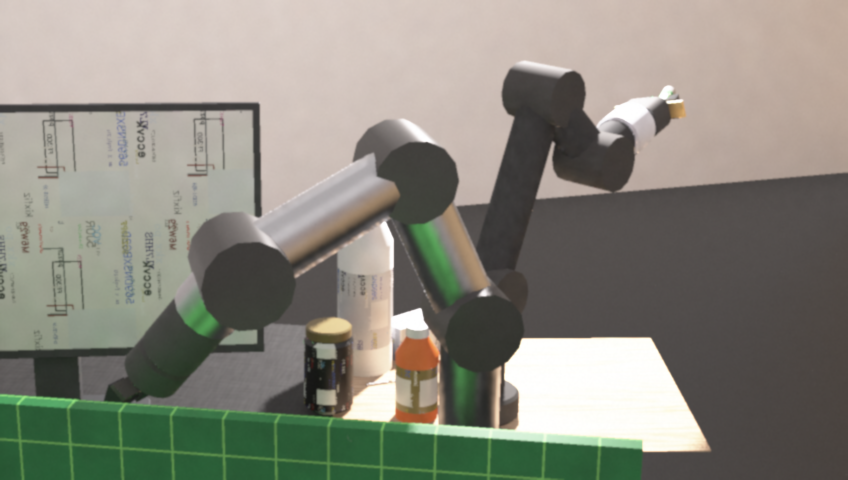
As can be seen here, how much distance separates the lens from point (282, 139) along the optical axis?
480.7 cm

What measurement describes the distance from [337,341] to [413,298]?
234.2 cm

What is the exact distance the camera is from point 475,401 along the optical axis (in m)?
1.703

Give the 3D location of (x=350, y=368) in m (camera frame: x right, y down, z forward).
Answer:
(-0.095, 0.167, 1.900)

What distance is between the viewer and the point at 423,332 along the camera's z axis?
6.101ft

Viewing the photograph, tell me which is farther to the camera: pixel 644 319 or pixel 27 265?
pixel 644 319

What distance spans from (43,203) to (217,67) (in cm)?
295.8

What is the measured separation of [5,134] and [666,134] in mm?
3822

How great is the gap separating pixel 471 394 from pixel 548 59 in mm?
3453

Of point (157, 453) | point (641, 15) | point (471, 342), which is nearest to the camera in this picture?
point (157, 453)

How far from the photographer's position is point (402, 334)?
206.0 centimetres

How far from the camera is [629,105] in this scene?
1.969 meters

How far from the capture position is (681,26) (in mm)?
5170

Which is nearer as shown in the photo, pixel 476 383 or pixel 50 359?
pixel 476 383

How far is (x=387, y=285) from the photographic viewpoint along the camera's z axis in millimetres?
2000

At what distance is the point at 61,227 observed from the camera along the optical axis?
1.766 meters

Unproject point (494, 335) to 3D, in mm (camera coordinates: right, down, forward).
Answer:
(80, 109, 1665)

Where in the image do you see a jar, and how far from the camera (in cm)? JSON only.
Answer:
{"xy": [328, 365], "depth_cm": 187.9}
